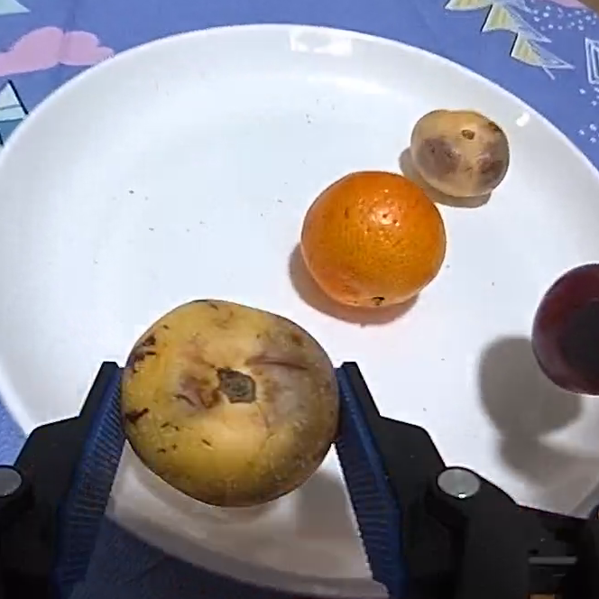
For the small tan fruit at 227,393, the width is 4.3 centimeters.
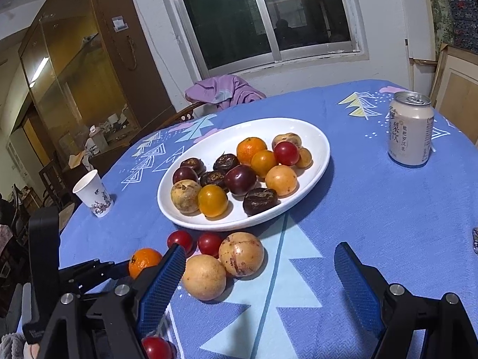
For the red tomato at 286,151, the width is 3.3 centimeters.
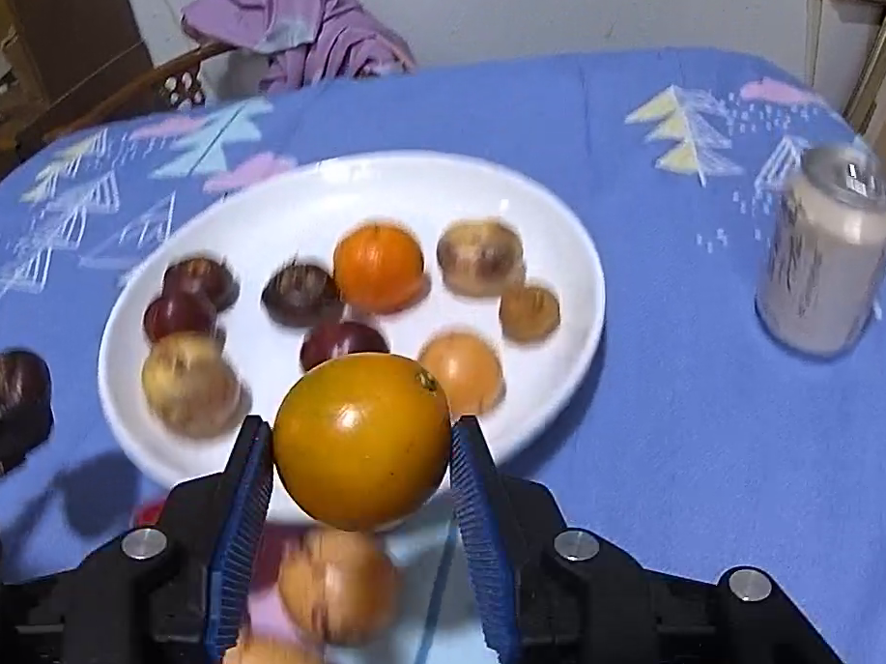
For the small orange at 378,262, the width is 4.6 centimeters.
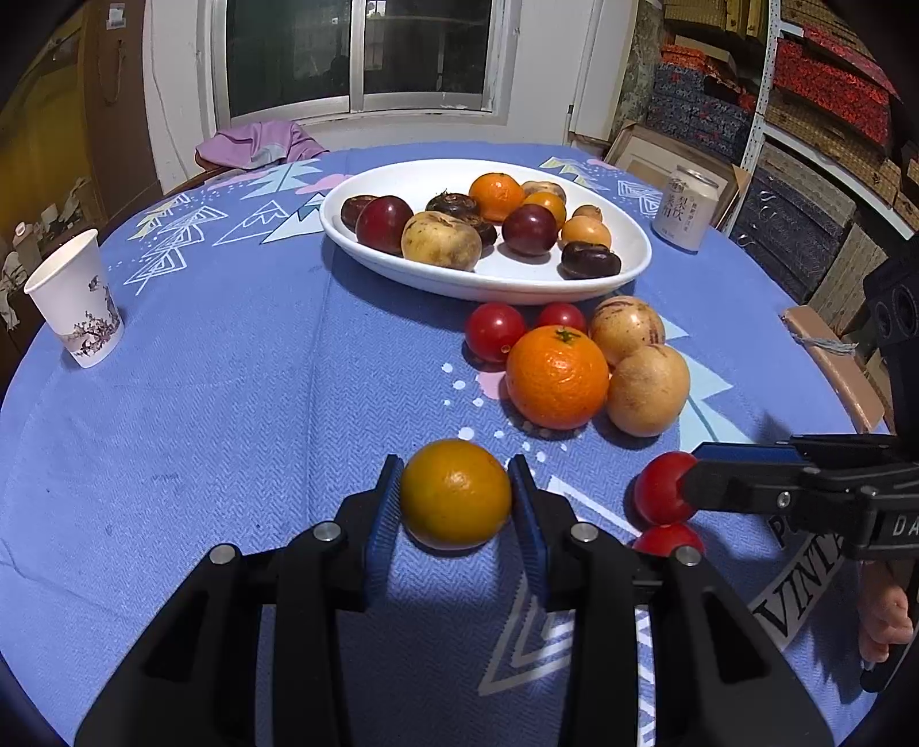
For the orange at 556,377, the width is 4.3 centimeters.
